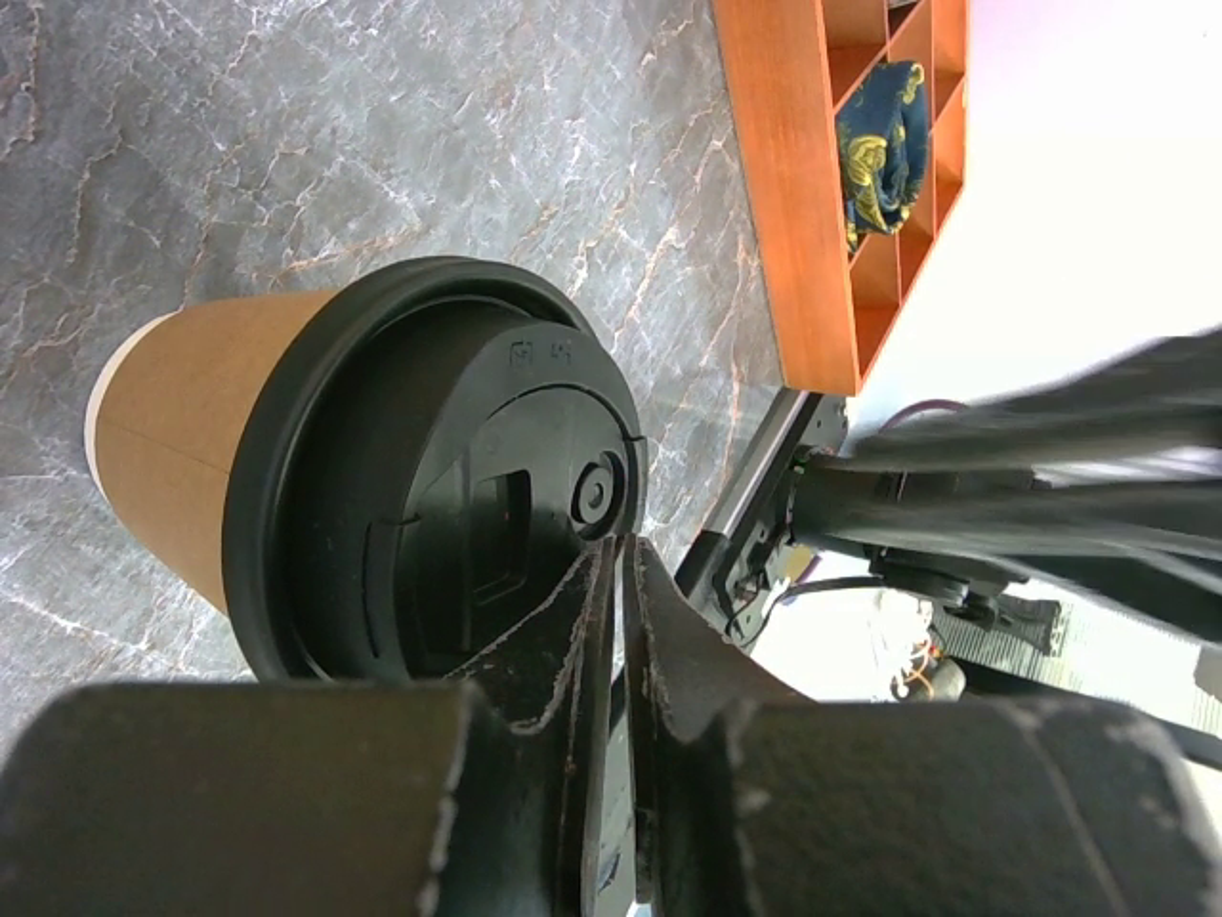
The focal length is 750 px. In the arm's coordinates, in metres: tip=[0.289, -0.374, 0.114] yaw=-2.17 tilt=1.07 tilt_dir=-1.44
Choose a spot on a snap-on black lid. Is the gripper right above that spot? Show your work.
Snap-on black lid: at (440, 444)
Going straight down, the gripper lands at: (613, 554)
Gap right in the picture ≈ -0.042 m
Gap up in the picture ≈ 0.030 m
Picture right, in the arm's axes = (cos(yaw), sin(yaw)) = (cos(-2.17), sin(-2.17)) = (-0.564, -0.826)
Picture up, in the arm's axes = (-sin(yaw), cos(yaw)) = (0.826, -0.564)
Move = gap right · picture right + gap up · picture up = -0.042 · (-0.564, -0.826) + 0.030 · (0.826, -0.564) = (0.048, 0.018) m
Target = tip + move = (0.289, -0.374) + (0.048, 0.018) = (0.337, -0.356) m
Distance to move = √(0.048² + 0.018²) = 0.051 m
Lined up (within 0.02 m)? 0.051 ≥ 0.02, so no
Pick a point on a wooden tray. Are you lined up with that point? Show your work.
Wooden tray: at (799, 56)
Going straight down, the gripper lands at: (613, 554)
Gap right in the picture ≈ 0.232 m
Gap up in the picture ≈ 0.146 m
Picture right, in the arm's axes = (cos(yaw), sin(yaw)) = (cos(-2.17), sin(-2.17)) = (-0.564, -0.826)
Picture up, in the arm's axes = (-sin(yaw), cos(yaw)) = (0.826, -0.564)
Move = gap right · picture right + gap up · picture up = 0.232 · (-0.564, -0.826) + 0.146 · (0.826, -0.564) = (-0.010, -0.274) m
Target = tip + move = (0.289, -0.374) + (-0.010, -0.274) = (0.279, -0.648) m
Distance to move = √((-0.010)² + (-0.274)²) = 0.274 m
Lined up (within 0.02 m)? 0.274 ≥ 0.02, so no
